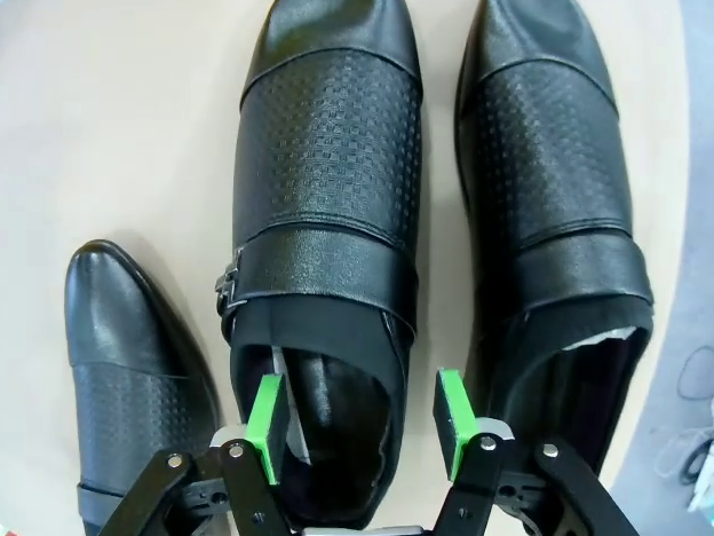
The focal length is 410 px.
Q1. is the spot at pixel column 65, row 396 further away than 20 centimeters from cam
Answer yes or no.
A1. yes

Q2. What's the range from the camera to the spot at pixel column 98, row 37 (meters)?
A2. Roughly 0.188 meters from the viewpoint.

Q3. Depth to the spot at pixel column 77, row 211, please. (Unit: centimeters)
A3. 21.8 centimeters from the camera.

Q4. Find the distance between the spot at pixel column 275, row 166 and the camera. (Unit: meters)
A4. 0.148 meters from the camera.

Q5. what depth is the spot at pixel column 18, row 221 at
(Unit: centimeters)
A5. Roughly 22.1 centimeters from the viewpoint.

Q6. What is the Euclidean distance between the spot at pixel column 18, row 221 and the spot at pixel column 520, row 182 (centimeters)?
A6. Close to 30.7 centimeters.

